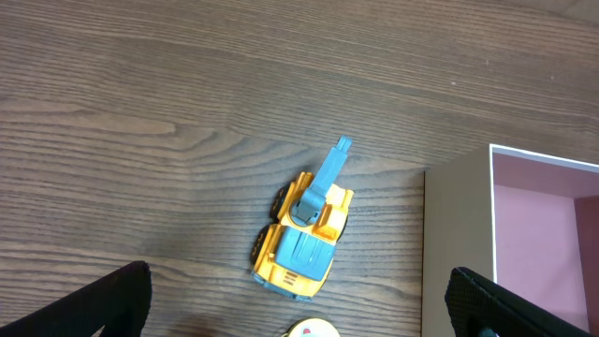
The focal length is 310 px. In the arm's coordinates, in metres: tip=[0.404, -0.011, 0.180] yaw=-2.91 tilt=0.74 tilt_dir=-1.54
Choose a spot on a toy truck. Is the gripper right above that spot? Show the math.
Toy truck: at (296, 242)
Going straight down, the gripper lands at: (264, 262)
Error right in the picture ≈ 0.020 m
Error up in the picture ≈ 0.015 m
Picture right, in the arm's axes = (cos(yaw), sin(yaw)) = (cos(-2.91), sin(-2.91)) = (-0.973, -0.230)
Picture up, in the arm's axes = (-sin(yaw), cos(yaw)) = (0.230, -0.973)
Move = error right * picture right + error up * picture up = 0.020 * (-0.973, -0.230) + 0.015 * (0.230, -0.973) = (-0.016, -0.019) m
New position = tip + move = (0.404, -0.011) + (-0.016, -0.019) = (0.388, -0.030) m
Distance to move = sqrt((-0.016)^2 + (-0.019)^2) = 0.025 m
Lined up (within 0.02 m)? 0.025 >= 0.02, so no
